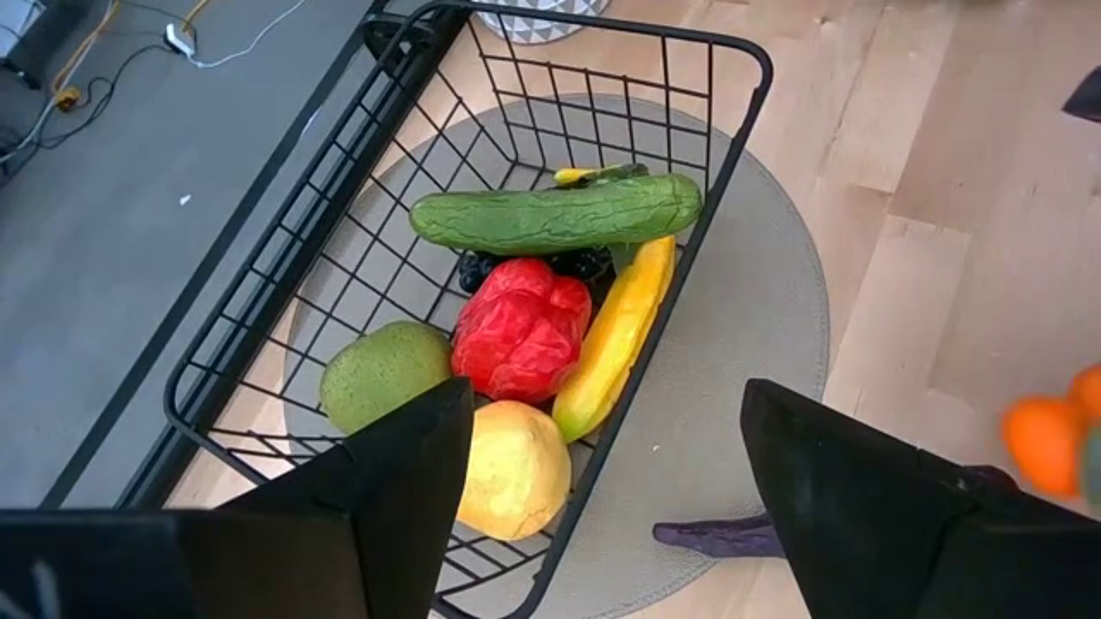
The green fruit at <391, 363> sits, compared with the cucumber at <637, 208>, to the left in the photo.
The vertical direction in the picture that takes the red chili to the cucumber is up.
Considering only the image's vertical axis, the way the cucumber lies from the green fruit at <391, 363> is up.
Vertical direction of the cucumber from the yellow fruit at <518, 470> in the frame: up
